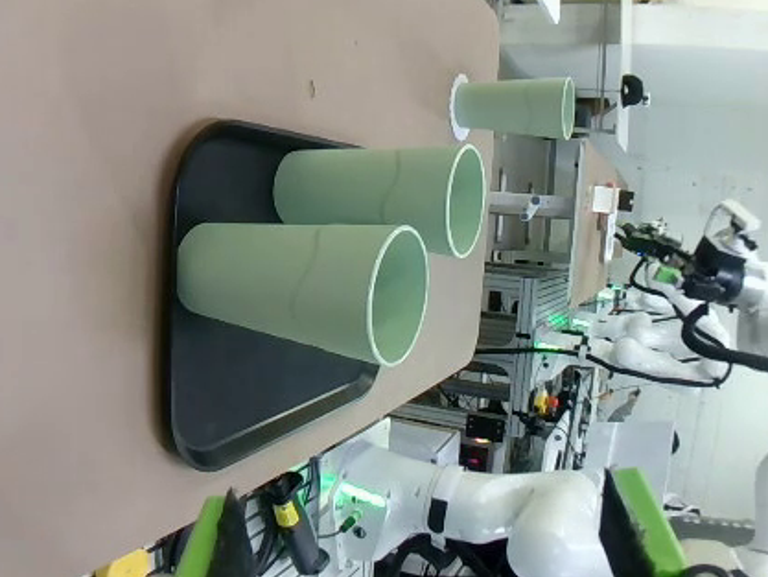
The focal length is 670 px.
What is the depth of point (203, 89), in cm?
44.9
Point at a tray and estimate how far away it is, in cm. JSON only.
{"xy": [240, 388], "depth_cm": 52.3}
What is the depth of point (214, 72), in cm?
45.7
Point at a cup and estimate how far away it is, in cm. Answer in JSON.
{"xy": [339, 290], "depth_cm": 37.3}
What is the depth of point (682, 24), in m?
3.660
